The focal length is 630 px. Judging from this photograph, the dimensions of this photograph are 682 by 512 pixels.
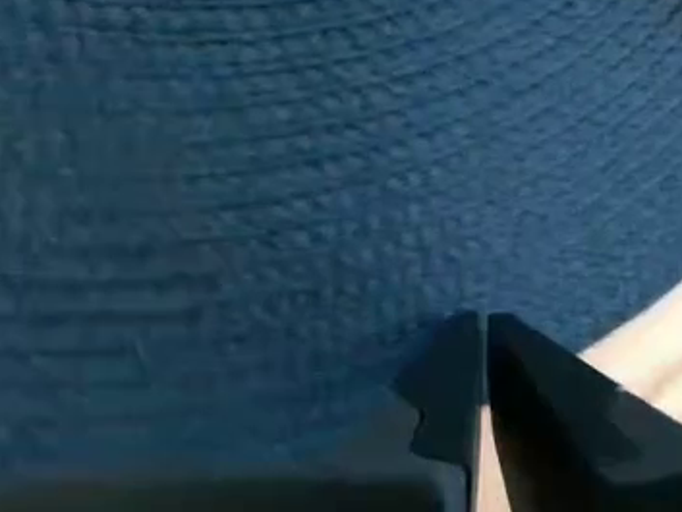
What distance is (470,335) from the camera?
0.091m

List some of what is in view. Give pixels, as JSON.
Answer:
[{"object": "placemat", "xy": [198, 134]}]

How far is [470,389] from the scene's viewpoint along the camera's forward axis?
7.3cm

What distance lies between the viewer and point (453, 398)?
2.78 inches

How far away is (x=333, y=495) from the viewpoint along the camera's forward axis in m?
0.035

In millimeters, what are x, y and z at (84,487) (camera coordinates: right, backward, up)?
(-14, -37, -13)

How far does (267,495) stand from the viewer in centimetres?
3.5

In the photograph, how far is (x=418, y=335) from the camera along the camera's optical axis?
0.117 meters

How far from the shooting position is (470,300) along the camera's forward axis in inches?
4.68

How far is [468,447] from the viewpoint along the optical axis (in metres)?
0.062

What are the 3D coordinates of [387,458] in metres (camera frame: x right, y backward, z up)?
(0.004, -0.059, -0.019)
